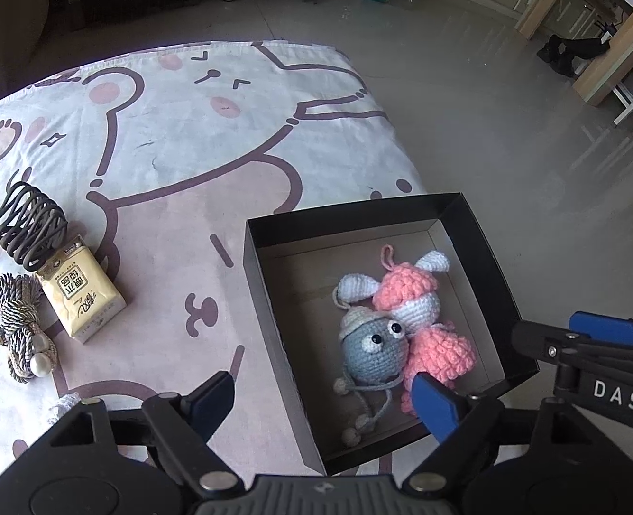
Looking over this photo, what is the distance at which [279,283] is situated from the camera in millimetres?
299

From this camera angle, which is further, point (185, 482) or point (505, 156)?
point (505, 156)

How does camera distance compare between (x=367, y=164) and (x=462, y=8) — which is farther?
(x=462, y=8)

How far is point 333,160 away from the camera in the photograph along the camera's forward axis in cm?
38.4

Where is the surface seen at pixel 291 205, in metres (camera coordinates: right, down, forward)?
(-0.024, -0.051, 0.343)

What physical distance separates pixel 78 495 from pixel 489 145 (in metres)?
0.932

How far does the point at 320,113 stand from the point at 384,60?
596 mm

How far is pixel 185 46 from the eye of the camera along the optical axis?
1.401 feet

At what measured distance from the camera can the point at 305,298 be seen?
0.980 feet

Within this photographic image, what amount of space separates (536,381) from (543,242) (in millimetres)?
321

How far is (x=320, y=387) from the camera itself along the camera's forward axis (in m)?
0.266

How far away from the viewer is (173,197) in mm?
322

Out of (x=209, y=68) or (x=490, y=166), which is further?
(x=490, y=166)

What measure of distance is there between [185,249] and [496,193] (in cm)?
65.8

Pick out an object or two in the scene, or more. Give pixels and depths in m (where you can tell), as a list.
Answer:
- beige tissue pack (81, 298): 0.234 m
- black spiral hair tie (29, 223)
- cartoon-print sheet (191, 140): 0.360 m
- black box (480, 252): 0.298 m
- grey mouse (374, 351): 0.238 m

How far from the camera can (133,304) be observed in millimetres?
268

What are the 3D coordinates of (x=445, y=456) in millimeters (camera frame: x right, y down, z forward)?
(27, 41, 63)

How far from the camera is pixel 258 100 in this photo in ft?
1.350
